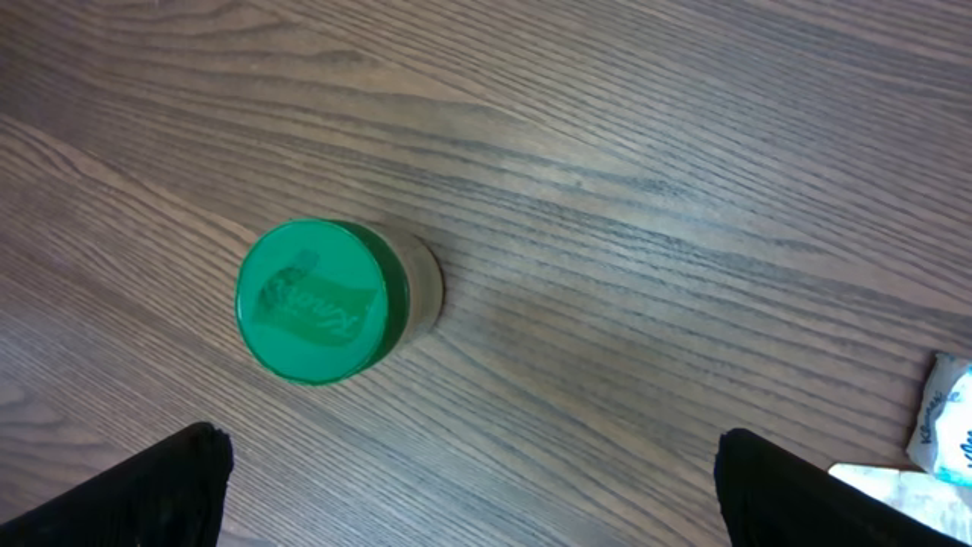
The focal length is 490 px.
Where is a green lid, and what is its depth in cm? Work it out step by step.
Pixel: (322, 286)
Edge pixels: (236, 301), (407, 301)
Size in the image = 407 − 236 = 171 px
Actual size ≈ 6.8 cm
Distance from the camera = focal length × actual size / size in the image = 490 × 6.8 / 171 = 19.5 cm
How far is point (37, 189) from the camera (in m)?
0.313
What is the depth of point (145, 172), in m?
0.299
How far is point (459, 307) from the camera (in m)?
0.266
